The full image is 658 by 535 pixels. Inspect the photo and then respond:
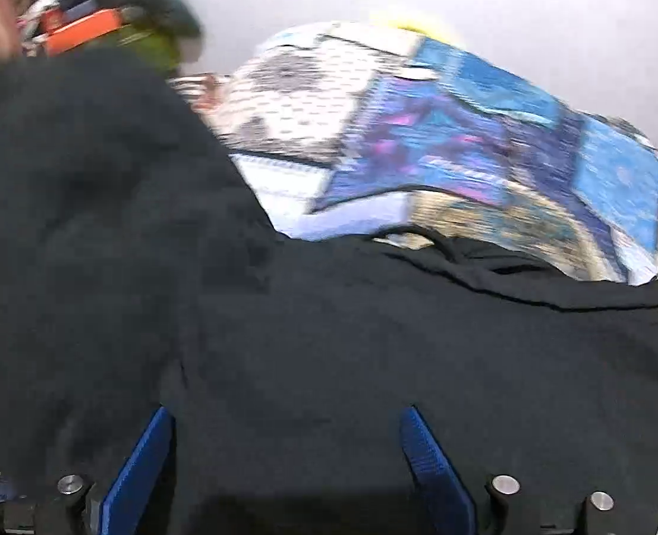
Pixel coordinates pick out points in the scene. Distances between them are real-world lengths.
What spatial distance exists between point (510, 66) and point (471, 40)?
15.8 centimetres

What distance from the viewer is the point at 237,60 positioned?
1355 millimetres

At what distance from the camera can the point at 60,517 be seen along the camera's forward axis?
0.05 metres

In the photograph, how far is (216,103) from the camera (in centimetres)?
47.3

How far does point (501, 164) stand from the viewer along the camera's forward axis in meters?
0.31

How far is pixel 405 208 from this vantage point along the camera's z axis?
0.28 meters

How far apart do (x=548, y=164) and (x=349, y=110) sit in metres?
0.28

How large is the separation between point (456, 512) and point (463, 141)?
336mm

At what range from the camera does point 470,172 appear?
29.6 cm

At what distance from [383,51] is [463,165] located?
1.009ft

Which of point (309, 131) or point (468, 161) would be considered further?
point (309, 131)

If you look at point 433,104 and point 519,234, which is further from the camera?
point 433,104

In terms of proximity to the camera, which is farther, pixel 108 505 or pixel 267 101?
pixel 267 101

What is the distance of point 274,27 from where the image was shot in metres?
1.20

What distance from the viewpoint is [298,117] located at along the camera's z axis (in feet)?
1.38

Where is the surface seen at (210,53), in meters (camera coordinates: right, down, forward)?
(-0.471, -0.955, 1.345)

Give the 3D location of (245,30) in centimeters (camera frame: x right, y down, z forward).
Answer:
(-29.3, -97.4, 123.1)

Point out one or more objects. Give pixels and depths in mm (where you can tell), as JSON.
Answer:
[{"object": "bed", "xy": [500, 161], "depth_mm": 315}, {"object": "black garment", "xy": [293, 340]}]
